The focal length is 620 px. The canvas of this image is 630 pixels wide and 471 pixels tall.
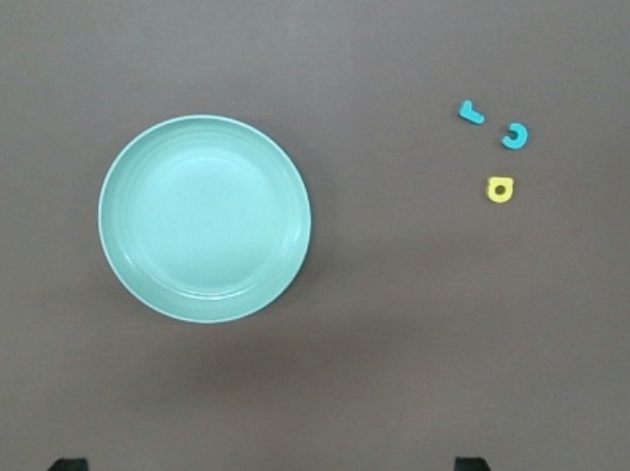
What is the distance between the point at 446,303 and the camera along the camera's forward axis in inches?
24.95

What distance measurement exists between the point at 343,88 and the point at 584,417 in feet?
1.44

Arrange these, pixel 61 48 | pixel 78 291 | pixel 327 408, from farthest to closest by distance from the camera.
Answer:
1. pixel 327 408
2. pixel 78 291
3. pixel 61 48

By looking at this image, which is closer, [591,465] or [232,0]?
[232,0]

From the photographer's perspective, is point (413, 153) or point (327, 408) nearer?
point (413, 153)

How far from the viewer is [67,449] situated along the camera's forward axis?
640 millimetres

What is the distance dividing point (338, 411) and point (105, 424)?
24.4 cm

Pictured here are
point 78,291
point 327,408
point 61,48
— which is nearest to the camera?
point 61,48

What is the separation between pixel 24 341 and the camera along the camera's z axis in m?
0.61

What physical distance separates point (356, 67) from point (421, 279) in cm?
22.0

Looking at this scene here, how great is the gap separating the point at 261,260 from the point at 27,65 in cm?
28.3

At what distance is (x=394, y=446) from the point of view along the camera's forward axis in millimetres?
661

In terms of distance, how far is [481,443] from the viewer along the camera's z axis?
0.67m

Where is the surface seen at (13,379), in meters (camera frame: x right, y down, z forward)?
(-0.307, 0.147, 0.622)

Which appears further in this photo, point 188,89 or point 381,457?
point 381,457

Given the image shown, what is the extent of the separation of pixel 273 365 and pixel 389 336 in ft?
0.40

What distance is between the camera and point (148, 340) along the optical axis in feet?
2.04

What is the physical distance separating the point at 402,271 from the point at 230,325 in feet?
0.60

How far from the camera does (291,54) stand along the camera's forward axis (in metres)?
0.58

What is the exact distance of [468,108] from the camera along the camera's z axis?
59.4cm

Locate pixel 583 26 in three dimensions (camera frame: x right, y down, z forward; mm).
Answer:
(258, -201, 589)

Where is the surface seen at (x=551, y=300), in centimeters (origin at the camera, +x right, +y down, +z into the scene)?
(24.6, 6.8, 64.0)

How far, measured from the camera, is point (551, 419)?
0.67m
